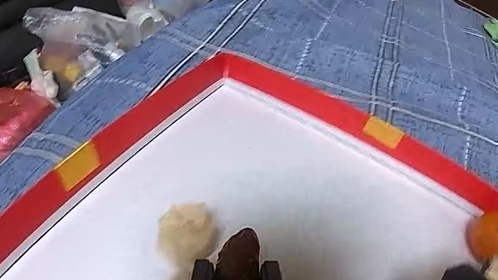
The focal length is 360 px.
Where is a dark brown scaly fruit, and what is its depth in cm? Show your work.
Position in the image: (238, 279)
Opposite edges: (214, 275), (260, 275)
Size in pixels = 260 - 214 = 46 px
Real size ≈ 1.5 cm
Distance from the camera = focal length · real size / size in pixels = 360 · 1.5 / 46 = 11.7 cm
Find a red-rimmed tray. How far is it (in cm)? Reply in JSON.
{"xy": [148, 135], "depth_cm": 20.9}
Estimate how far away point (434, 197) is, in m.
0.20
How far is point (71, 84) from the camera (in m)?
0.66
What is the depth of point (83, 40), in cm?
64.5
